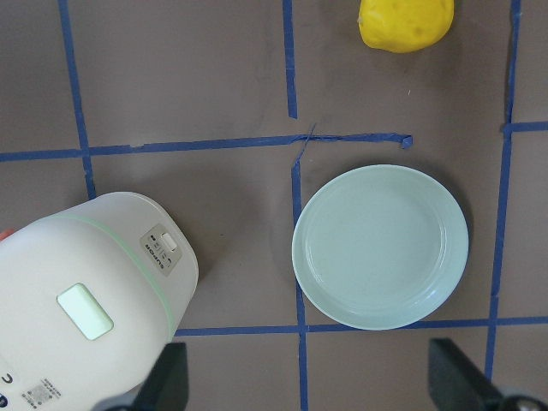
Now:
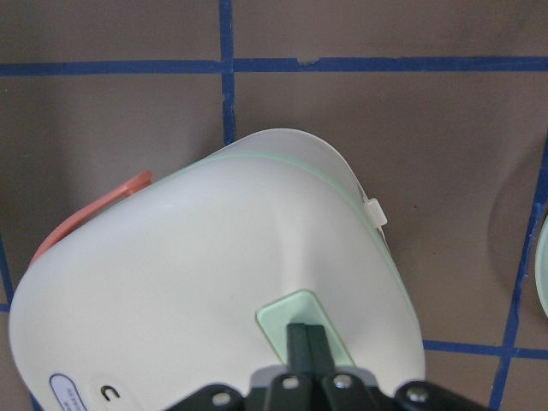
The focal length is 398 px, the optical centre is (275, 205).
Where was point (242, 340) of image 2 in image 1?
[52, 313]
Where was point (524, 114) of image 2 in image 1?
[275, 171]
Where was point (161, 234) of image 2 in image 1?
[6, 261]
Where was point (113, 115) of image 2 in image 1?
[10, 188]
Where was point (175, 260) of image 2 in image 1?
[13, 274]
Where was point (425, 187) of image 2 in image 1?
[225, 221]
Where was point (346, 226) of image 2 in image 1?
[104, 249]
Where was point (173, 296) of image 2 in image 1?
[14, 293]
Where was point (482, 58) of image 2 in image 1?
[243, 139]
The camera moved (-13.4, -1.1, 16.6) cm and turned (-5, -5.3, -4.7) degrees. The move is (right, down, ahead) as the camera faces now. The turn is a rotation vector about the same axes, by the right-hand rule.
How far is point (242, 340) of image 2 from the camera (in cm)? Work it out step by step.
In image 1: (52, 313)
Lens distortion: small
With the camera's turn undone = (52, 313) rotated by (5, 5.3, 4.7) degrees = (95, 257)
Shift in x = 95 - 242 = -147 px
Pixels from centre = 95 - 275 = -180 px
Depth = (focal length · move right - pixels from centre · move ahead) / shift = (398 · (-13.4) - (-180) · 16.6) / (-147) = (-5333.2 - (-2988)) / (-147) = -2345.2 / (-147) = 16.0 cm
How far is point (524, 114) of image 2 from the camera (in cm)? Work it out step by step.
In image 1: (275, 171)
Lens distortion: small
With the camera's turn undone = (275, 171) rotated by (5, 5.3, 4.7) degrees = (316, 137)
Shift in x = 316 - 524 = -208 px
Pixels from centre = 316 - 275 = 41 px
Depth = (focal length · move right - pixels from centre · move ahead) / shift = (398 · (-13.4) - 41 · 16.6) / (-208) = (-5333.2 - 680.6) / (-208) = -6013.8 / (-208) = 28.9 cm
